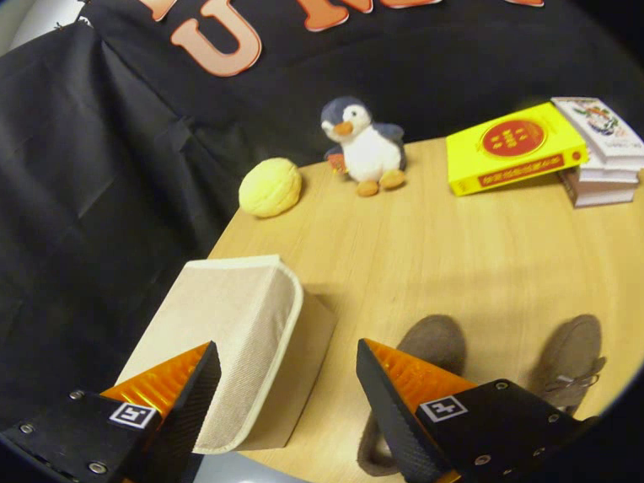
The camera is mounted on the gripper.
**Check whether the width of the yellow round plush at <270, 187> is under 100mm.
[a] No
[b] Yes**
a

**From where the camera stands, is the wooden table at <478, 255> or the beige fabric storage box at <233, 331> closer?
[a] the wooden table
[b] the beige fabric storage box**
b

**So how far away from us is the yellow round plush at <270, 187> in this picture?
[a] 348mm
[b] 2435mm
[c] 666mm
[d] 1273mm**
c

**Nearer to camera: the yellow book at <512, 147>, or the penguin toy at <364, 144>?
[a] the penguin toy
[b] the yellow book**
b

